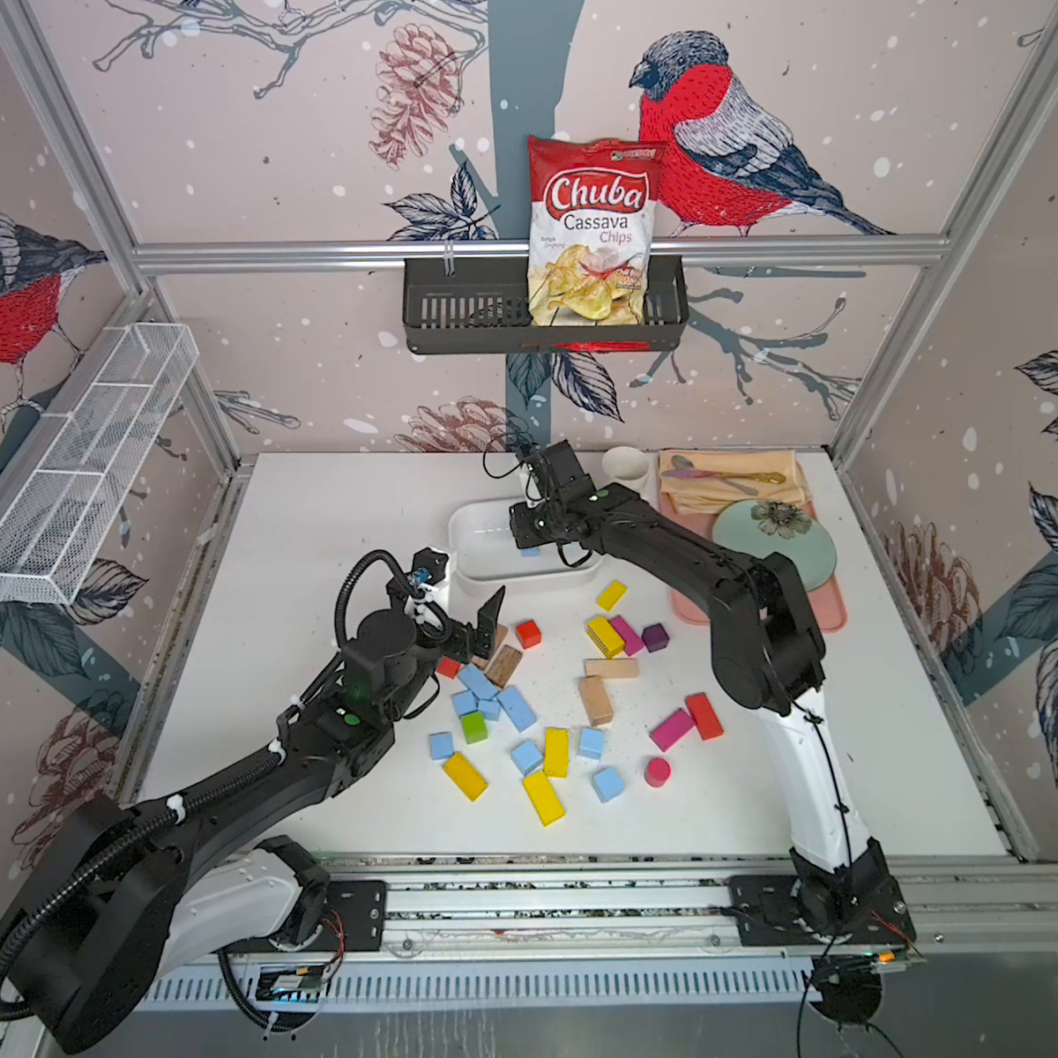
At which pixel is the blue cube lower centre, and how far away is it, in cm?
(525, 755), 85.5 cm
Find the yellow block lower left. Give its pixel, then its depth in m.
(463, 774), 0.848 m
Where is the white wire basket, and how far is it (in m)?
(135, 371), 0.914 m
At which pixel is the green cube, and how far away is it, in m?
(473, 726), 0.879 m
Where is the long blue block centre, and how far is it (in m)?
(517, 709), 0.905 m
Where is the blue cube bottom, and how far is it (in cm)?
(608, 784), 83.2 cm
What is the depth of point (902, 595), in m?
1.080
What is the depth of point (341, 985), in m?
0.706
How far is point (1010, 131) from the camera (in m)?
0.812
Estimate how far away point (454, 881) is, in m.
0.775
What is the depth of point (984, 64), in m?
0.799
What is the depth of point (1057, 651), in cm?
79.8
